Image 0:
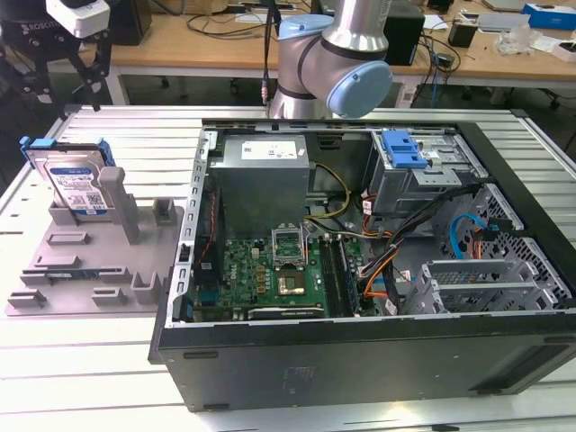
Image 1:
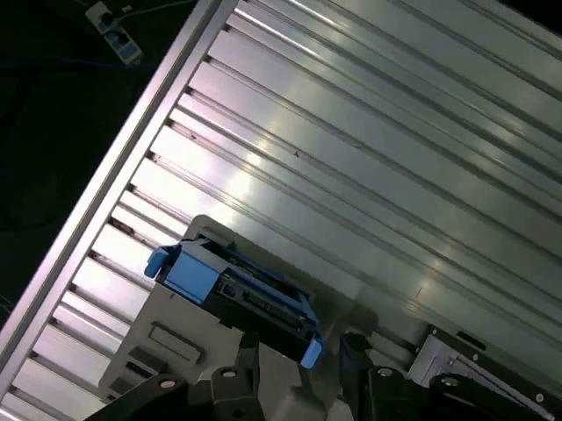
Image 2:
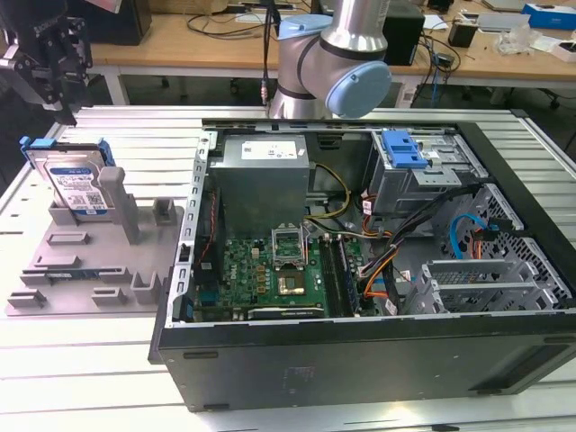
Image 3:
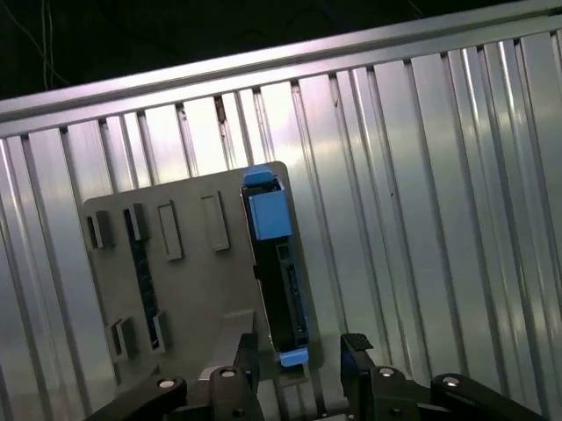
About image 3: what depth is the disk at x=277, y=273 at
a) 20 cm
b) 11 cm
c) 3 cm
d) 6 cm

a)

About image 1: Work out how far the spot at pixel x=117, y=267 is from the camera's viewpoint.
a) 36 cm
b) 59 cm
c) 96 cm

a)

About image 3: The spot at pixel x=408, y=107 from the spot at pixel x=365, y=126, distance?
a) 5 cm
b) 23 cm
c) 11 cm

a)

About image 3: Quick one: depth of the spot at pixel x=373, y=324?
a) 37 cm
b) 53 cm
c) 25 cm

a)

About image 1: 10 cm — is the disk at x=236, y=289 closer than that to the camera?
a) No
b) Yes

a)

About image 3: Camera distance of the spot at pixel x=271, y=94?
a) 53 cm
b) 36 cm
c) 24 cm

b)

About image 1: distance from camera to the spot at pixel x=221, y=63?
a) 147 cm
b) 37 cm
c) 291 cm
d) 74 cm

b)

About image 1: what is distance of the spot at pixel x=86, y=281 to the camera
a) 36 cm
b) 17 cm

a)

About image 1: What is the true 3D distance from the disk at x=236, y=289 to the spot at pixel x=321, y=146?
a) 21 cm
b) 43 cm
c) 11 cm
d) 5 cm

a)

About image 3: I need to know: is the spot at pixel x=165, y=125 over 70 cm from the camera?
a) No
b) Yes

a)

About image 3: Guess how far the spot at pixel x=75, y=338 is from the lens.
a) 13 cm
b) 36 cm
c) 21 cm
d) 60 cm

b)

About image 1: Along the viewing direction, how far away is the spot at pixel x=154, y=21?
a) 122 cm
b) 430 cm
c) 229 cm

a)

